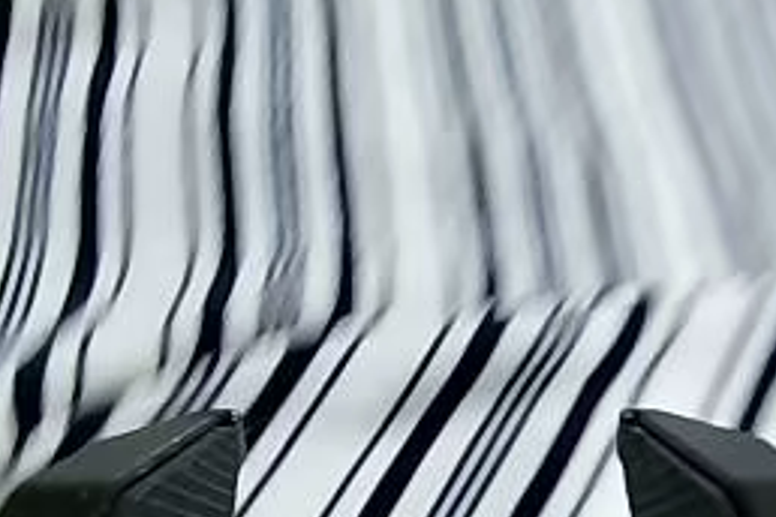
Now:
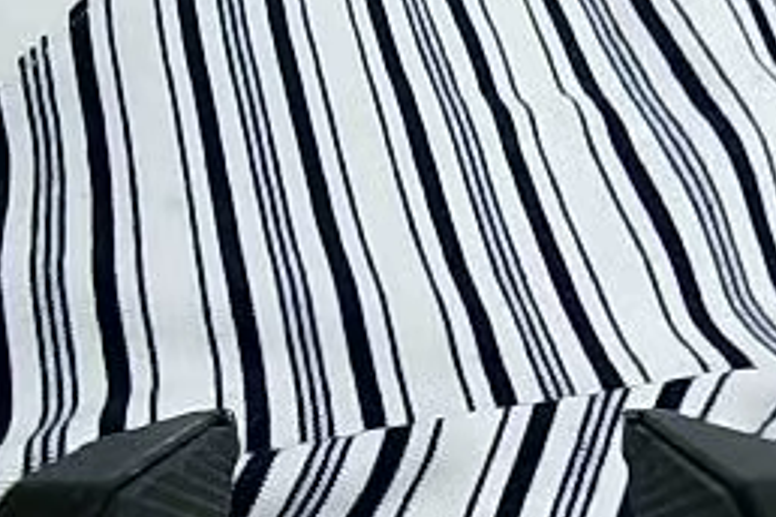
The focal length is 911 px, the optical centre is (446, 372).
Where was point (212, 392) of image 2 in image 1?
[447, 245]
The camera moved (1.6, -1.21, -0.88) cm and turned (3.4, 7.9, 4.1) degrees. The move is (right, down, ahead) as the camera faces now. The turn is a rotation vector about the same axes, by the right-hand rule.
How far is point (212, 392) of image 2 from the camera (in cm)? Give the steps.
Match in image 1: (447, 245)
Lens distortion: small
Corrected for the turn = (447, 245) rotated by (-3.4, -7.9, -4.1) degrees = (314, 304)
Parallax in x = 314 - 212 = 102 px
Pixels from centre = 314 - 446 = -132 px
Depth = (focal length * move right - pixels from centre * move ahead) / parallax = (911 * 1.6 - (-132) * (-0.88)) / 102 = (1457.6 - 116.16) / 102 = 1341.44 / 102 = 13.2 cm
